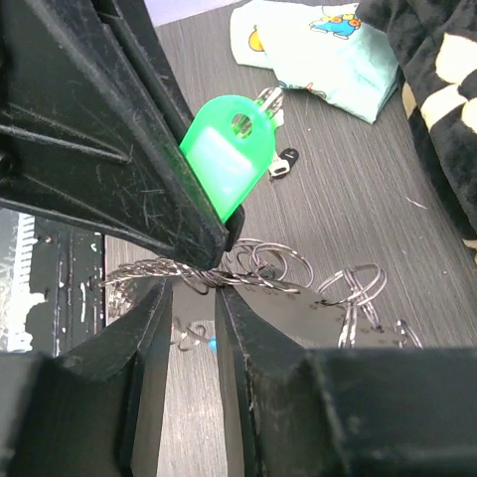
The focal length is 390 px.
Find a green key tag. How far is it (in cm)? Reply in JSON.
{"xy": [229, 161], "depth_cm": 9.7}
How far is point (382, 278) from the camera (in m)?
0.411
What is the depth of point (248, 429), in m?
0.063
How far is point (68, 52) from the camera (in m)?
0.089
